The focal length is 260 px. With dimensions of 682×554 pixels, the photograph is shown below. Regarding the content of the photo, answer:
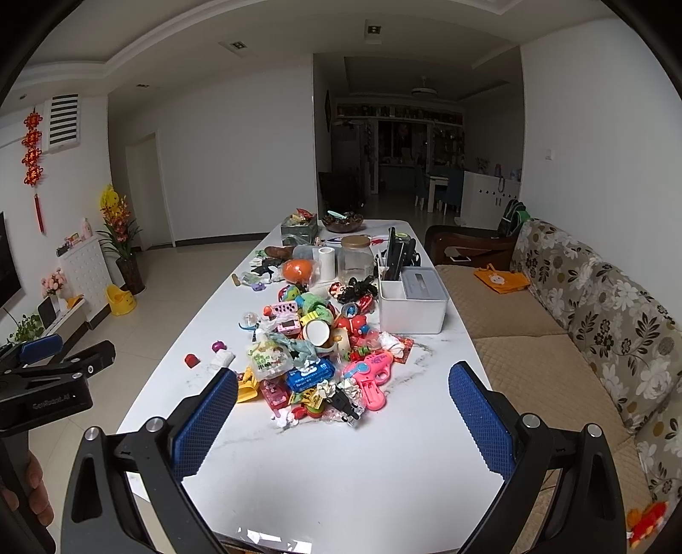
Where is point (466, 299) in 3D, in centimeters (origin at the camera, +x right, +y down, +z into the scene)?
(71.4, 1.9, 141.1)

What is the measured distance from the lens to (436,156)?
5.725 metres

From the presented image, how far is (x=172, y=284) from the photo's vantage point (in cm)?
245.4

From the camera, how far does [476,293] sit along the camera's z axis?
4.793ft

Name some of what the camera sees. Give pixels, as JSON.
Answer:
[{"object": "floral sofa", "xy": [597, 307]}]

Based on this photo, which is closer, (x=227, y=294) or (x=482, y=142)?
(x=227, y=294)

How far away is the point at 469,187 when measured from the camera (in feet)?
10.283

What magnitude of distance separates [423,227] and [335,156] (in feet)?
7.721

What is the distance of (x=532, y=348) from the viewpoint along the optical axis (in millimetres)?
1031

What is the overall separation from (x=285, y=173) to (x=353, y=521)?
343.4 centimetres

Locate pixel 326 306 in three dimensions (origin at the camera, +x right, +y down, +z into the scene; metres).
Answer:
(-0.038, 0.022, 0.574)

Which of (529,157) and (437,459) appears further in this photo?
(529,157)

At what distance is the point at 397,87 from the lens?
4.182 meters

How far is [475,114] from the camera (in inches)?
164.04

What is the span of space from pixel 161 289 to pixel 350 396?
2.787m

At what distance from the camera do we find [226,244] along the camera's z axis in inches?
135.81

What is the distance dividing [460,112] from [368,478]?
7.374 metres

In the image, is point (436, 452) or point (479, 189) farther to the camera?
point (479, 189)
